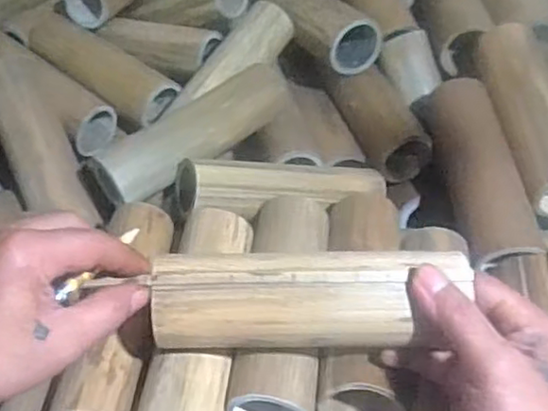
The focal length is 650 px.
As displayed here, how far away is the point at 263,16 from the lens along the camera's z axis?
0.640m

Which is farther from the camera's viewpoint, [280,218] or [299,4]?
[299,4]

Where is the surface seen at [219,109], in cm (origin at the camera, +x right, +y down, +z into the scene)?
(-4.7, -8.2, 55.5)

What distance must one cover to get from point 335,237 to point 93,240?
0.227m

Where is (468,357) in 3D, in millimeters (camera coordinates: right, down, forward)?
(95, 76, 334)

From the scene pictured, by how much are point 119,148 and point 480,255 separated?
11.52 inches

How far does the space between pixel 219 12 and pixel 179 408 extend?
17.45 inches

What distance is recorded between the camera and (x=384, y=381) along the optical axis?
1.318 feet

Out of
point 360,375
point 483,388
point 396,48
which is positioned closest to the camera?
point 483,388

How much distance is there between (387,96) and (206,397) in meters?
0.352

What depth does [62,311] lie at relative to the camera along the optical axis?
0.315 metres

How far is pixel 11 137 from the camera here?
0.570 meters

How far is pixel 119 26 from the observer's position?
69.6 cm

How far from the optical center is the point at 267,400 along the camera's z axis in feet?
1.295

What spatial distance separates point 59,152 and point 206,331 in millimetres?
290

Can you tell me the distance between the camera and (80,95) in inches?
24.80

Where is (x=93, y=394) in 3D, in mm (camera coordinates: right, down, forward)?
(-110, 115, 383)

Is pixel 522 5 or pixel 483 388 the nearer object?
pixel 483 388

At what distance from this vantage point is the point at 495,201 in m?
0.529

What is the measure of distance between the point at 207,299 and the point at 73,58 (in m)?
0.397

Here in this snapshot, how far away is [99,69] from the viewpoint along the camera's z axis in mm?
662

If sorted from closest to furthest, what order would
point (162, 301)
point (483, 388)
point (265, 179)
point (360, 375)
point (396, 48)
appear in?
point (483, 388), point (162, 301), point (360, 375), point (265, 179), point (396, 48)

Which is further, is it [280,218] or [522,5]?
[522,5]
